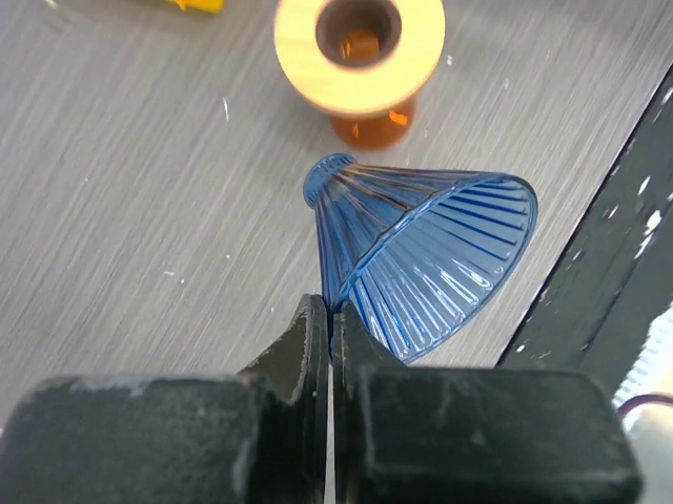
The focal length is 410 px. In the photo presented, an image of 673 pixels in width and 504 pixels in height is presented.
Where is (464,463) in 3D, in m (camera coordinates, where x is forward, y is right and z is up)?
(0.030, 0.009, -0.015)

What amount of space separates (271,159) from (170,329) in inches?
8.19

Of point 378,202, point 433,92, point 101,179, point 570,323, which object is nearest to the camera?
point 378,202

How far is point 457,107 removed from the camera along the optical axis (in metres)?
0.417

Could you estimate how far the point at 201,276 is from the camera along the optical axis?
0.433 meters

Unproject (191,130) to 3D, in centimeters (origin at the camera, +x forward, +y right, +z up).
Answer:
(44.4, -15.7, 13.3)

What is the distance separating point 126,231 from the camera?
1.456 ft

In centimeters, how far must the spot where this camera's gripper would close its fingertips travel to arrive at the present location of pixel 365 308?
3.1

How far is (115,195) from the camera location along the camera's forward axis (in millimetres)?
448

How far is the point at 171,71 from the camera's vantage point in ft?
1.476

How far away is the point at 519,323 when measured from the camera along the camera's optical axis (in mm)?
403

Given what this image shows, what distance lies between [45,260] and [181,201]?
169mm

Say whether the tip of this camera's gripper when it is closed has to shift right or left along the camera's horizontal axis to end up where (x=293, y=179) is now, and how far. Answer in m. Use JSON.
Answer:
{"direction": "left", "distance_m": 0.042}

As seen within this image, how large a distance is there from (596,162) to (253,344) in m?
0.387

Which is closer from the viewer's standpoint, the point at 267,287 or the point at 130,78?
the point at 267,287

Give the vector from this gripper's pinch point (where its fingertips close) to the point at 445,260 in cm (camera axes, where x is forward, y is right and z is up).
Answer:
(3.1, 5.1, 1.5)

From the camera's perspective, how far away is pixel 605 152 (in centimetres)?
40.1

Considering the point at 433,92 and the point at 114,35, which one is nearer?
the point at 433,92

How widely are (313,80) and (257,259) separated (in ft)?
0.661

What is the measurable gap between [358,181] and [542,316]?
0.316 metres

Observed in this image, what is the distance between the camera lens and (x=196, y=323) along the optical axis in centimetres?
43.0

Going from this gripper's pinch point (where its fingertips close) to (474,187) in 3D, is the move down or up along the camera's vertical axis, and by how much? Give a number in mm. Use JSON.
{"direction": "up", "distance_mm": 44}

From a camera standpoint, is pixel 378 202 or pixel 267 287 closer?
pixel 378 202

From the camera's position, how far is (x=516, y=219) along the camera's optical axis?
16.1 cm

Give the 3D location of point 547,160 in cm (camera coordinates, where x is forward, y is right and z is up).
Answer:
(40.6, 20.8, 9.3)

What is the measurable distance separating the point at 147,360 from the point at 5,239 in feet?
0.708

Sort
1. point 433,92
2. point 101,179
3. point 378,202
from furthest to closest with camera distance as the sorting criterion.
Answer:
point 101,179 > point 433,92 > point 378,202
